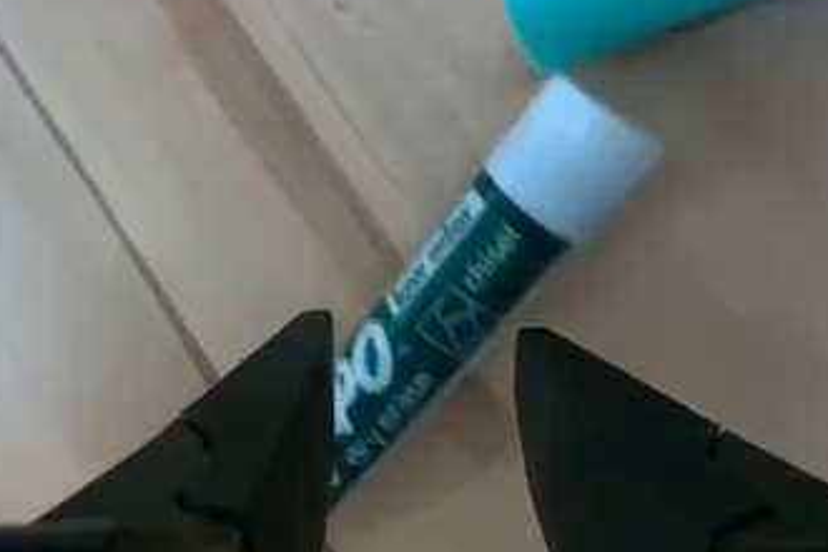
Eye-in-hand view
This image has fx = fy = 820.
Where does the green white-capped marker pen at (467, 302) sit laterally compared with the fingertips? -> Right by 0.7 cm.
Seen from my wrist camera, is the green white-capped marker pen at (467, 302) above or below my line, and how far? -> Up by 0.3 cm.
